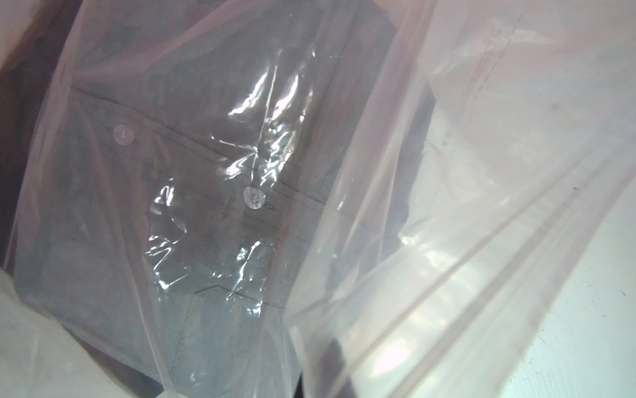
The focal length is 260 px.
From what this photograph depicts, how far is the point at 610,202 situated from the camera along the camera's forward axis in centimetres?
28.0

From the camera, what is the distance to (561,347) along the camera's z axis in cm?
25.9

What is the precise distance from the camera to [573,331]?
261mm

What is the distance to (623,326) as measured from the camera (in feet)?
0.869

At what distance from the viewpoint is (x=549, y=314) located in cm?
26.1

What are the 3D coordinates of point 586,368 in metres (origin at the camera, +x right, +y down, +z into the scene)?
(0.270, 0.159, 0.259)

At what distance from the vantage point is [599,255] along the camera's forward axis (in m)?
0.269

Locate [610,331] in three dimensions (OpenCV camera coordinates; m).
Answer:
(0.299, 0.127, 0.264)

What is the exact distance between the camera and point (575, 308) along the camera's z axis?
0.263 meters

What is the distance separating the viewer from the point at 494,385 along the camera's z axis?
263 mm

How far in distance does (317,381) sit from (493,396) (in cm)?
29.3

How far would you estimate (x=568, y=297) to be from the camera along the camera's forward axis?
264 mm

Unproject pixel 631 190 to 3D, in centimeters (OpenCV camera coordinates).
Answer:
(33.3, -0.8, 27.7)
